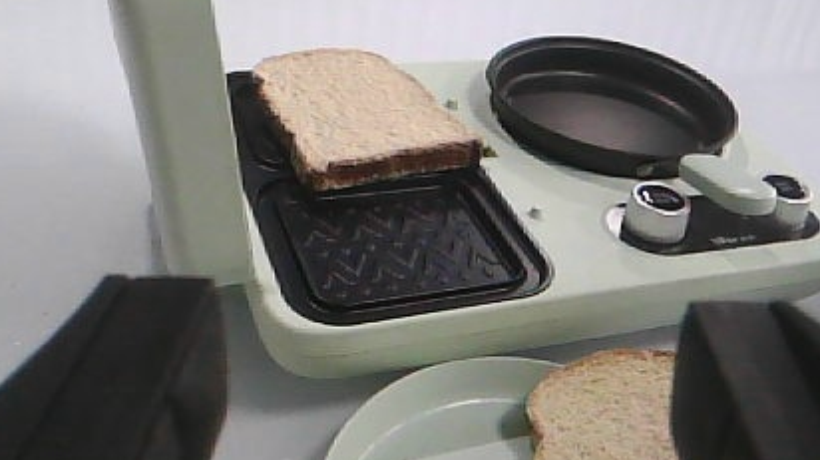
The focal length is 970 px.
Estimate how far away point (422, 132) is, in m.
0.56
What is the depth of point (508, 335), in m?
0.48
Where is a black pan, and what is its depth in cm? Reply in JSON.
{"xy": [606, 108], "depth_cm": 66.7}
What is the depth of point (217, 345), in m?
0.10
